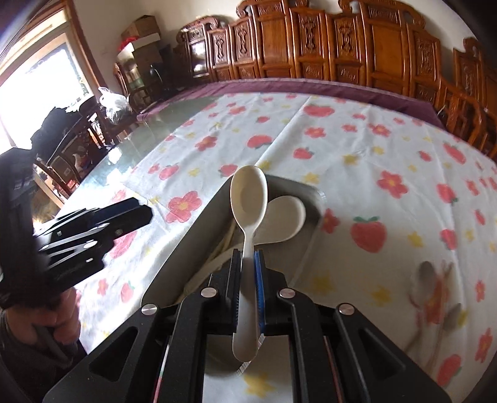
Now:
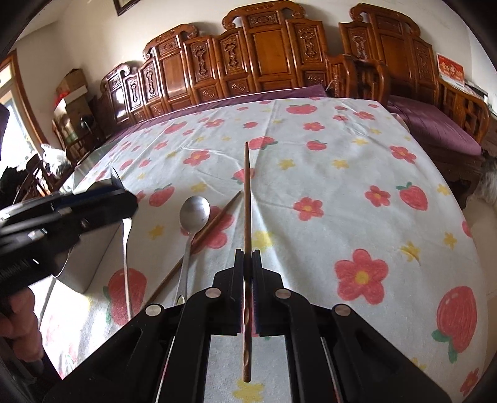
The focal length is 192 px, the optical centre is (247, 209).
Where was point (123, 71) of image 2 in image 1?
[208, 24]
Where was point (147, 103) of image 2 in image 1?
[235, 62]
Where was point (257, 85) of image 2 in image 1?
[368, 80]
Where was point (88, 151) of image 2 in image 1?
[155, 101]
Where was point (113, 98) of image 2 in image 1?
[192, 50]
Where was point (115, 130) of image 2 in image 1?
[190, 84]
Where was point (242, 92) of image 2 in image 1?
[351, 81]
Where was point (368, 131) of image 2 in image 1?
out of view
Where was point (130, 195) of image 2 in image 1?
moved
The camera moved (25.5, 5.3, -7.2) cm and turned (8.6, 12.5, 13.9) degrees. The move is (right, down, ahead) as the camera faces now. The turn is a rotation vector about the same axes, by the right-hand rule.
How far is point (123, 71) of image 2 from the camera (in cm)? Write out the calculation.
Same point in image 1: (208, 24)
Lens distortion: too large to triangulate
Depth: about 108.4 cm
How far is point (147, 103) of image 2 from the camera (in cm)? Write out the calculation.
Same point in image 1: (235, 62)
Lens distortion: too large to triangulate
Depth: about 124.7 cm
